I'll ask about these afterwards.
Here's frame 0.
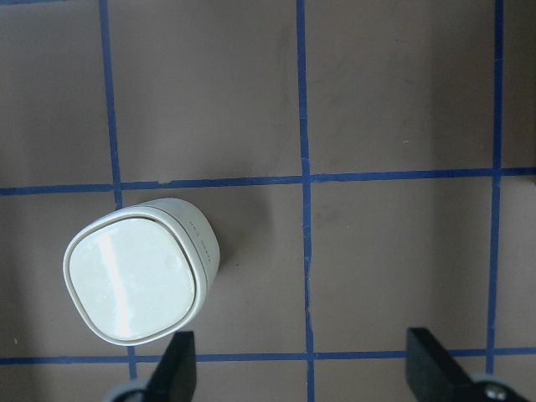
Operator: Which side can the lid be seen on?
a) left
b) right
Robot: a
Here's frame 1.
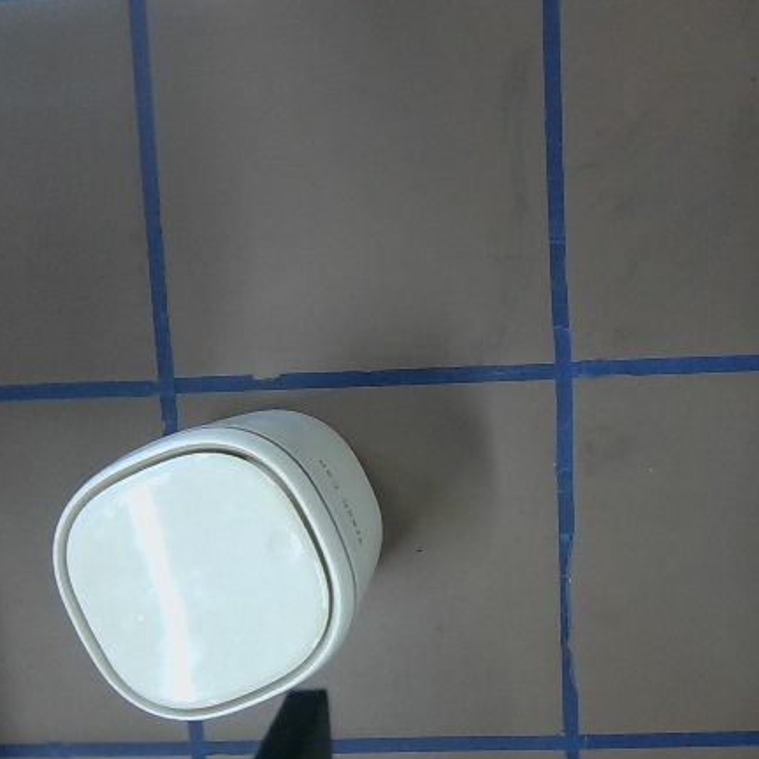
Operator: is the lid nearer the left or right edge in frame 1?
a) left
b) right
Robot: a
